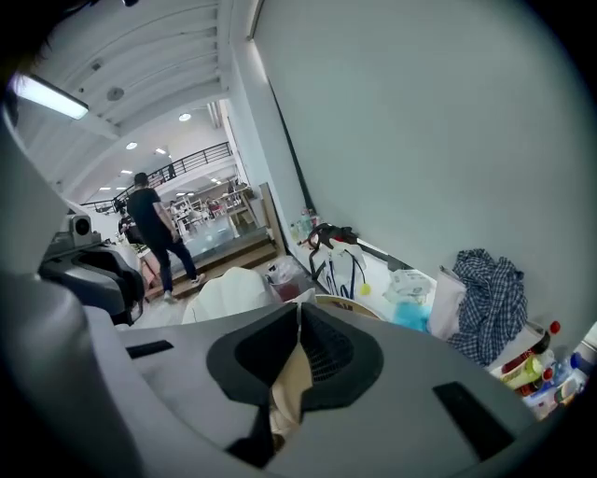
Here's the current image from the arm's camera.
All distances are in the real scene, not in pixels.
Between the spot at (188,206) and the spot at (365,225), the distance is 666 cm.
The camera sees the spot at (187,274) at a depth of 188 cm.
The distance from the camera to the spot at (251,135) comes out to 122 cm.
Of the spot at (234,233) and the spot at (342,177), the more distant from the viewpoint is the spot at (234,233).
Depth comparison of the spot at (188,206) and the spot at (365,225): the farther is the spot at (188,206).
